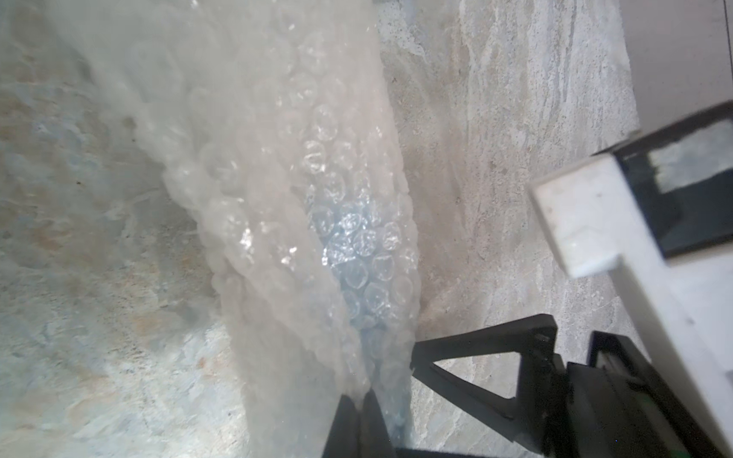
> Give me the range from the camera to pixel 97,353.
I'd say 11.6 centimetres.
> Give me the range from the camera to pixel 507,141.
I'd say 21.4 centimetres.
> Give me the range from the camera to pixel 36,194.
I'd say 10.7 centimetres.
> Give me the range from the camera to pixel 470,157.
I'd say 20.0 centimetres.
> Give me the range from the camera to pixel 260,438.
I'd say 14.1 centimetres.
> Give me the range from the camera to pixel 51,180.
I'd say 10.9 centimetres.
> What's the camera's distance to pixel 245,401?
About 14.0 centimetres from the camera.
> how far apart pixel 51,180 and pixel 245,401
Looks like 12.0 centimetres.
